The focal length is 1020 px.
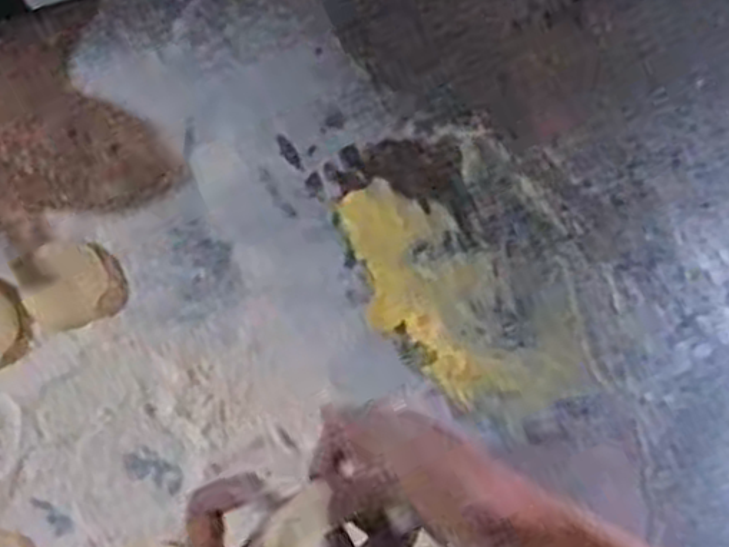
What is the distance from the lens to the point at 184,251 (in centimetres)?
66.4

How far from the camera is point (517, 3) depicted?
0.783 meters

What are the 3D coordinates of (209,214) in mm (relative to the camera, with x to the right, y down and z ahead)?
(-103, -39, 676)

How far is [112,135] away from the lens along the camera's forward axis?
695mm

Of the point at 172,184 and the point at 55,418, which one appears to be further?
the point at 172,184

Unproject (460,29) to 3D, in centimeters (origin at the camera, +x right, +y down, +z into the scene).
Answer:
(6.9, -17.9, 77.2)

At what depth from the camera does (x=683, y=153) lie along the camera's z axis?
2.350ft

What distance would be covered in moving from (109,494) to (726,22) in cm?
54.6

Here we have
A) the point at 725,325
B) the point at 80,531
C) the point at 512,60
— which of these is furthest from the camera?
the point at 512,60

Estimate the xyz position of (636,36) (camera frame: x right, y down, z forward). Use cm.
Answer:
(19.5, -17.0, 76.7)

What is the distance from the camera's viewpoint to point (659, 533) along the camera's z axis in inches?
23.37

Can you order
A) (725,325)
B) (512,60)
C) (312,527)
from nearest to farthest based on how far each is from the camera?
(312,527) → (725,325) → (512,60)

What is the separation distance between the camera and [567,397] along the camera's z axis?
2.043 ft

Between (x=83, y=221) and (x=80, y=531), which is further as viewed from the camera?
(x=83, y=221)

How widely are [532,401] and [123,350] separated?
0.253 meters

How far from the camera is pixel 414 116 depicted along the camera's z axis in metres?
0.725

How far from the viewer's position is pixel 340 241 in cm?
67.3

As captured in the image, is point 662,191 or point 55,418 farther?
point 662,191

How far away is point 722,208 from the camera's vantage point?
2.288 ft

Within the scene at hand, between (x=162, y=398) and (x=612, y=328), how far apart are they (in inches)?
11.16

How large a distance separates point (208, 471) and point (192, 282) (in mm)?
128

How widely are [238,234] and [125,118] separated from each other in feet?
0.388

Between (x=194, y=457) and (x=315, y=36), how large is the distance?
0.331 metres
